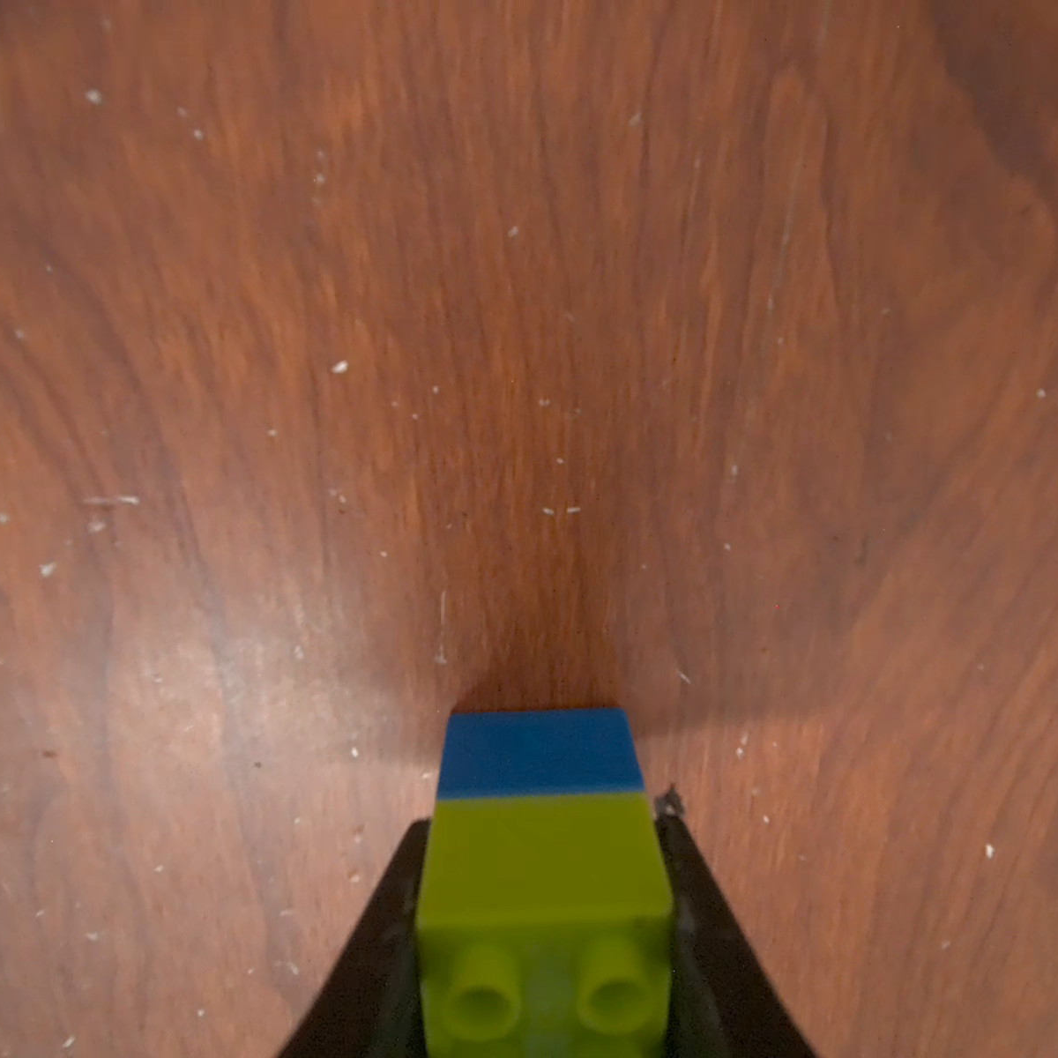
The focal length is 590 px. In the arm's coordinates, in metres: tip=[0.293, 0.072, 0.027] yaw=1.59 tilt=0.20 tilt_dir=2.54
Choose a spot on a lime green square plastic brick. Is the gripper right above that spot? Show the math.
Lime green square plastic brick: pixel (543, 894)
Spot straight below the gripper: (566, 862)
Offset right in the picture ≈ -0.006 m
Offset up in the picture ≈ 0.017 m (as if seen from straight overhead; perspective puts the point's pixel below the landing spot)
Picture right, in the arm's axes = (cos(yaw), sin(yaw)) = (cos(1.59), sin(1.59)) = (-0.019, 1.000)
Picture up, in the arm's axes = (-sin(yaw), cos(yaw)) = (-1.000, -0.019)
Move = offset right · picture right + offset up · picture up = -0.006 · (-0.019, 1.000) + 0.017 · (-1.000, -0.019) = (-0.017, -0.006) m
Target = tip + move = (0.293, 0.072) + (-0.017, -0.006) = (0.276, 0.066) m
Length of the move = √((-0.017)² + (-0.006)²) = 0.018 m
Lined up (within 0.02 m)? 0.018 < 0.02, so yes
